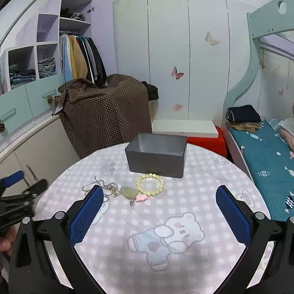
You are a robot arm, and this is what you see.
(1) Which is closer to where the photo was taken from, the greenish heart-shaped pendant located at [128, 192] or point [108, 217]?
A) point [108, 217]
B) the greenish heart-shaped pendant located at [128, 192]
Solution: A) point [108, 217]
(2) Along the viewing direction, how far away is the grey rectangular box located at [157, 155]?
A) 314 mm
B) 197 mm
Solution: A) 314 mm
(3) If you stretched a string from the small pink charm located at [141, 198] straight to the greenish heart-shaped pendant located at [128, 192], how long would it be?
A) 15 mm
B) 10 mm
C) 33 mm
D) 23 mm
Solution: C) 33 mm
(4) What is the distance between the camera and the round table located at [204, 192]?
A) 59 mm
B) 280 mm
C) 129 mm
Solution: B) 280 mm
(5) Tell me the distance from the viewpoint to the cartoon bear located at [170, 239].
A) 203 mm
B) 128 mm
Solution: A) 203 mm
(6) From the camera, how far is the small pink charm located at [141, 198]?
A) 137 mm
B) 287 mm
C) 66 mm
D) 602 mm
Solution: B) 287 mm
